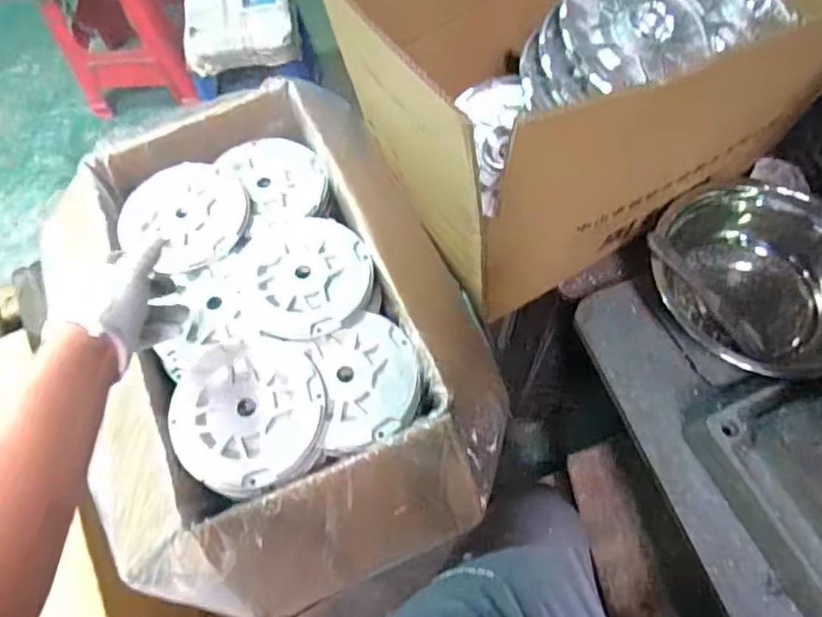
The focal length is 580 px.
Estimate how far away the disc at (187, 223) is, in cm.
62.8
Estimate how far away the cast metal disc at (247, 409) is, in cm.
54.4
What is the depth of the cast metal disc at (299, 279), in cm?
59.8
